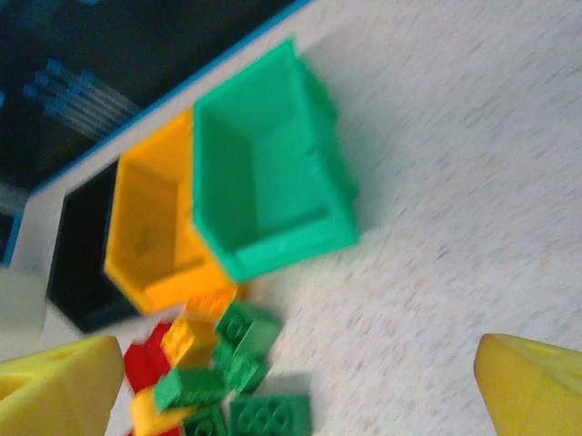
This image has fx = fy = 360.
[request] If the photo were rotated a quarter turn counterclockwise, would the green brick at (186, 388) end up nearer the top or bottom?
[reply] Bottom
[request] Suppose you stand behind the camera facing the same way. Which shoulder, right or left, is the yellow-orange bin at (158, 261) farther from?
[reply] Right
